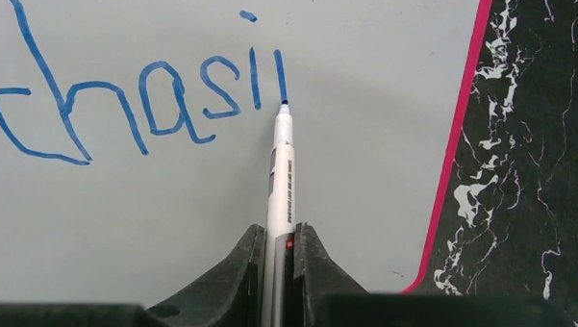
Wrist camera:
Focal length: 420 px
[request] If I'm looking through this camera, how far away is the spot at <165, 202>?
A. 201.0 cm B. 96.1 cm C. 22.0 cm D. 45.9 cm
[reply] C
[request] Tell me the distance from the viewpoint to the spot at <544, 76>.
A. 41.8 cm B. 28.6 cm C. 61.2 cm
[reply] A
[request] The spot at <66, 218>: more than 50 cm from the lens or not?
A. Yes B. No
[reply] B
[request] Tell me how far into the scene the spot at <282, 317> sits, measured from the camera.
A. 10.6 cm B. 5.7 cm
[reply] A
